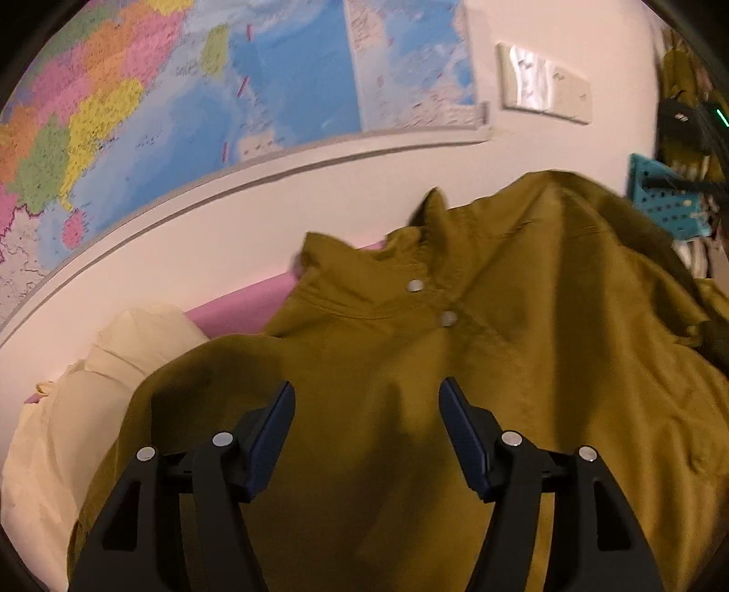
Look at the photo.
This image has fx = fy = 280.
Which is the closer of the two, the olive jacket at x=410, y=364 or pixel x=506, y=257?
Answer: the olive jacket at x=410, y=364
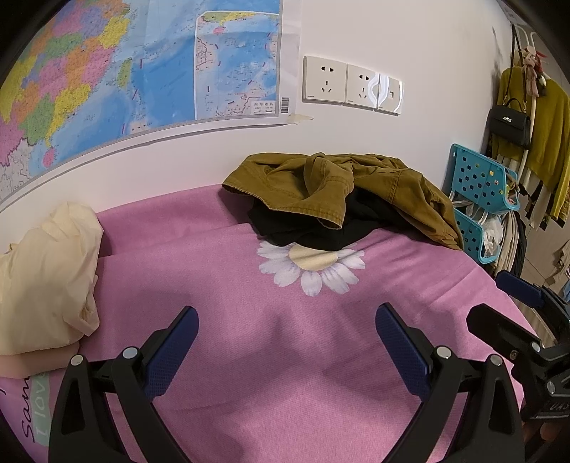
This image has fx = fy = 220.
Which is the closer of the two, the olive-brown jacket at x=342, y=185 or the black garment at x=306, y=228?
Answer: the olive-brown jacket
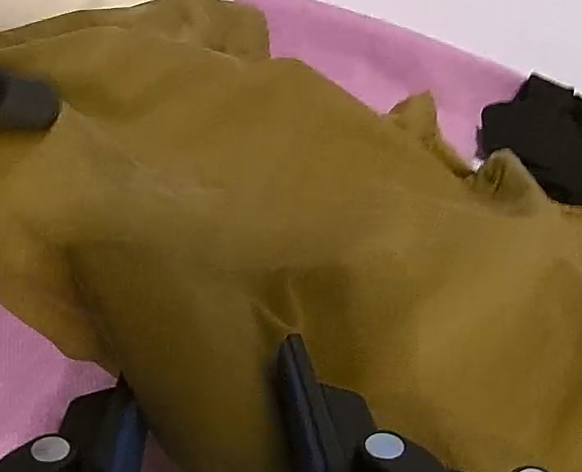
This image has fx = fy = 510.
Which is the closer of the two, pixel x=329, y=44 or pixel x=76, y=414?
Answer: pixel x=76, y=414
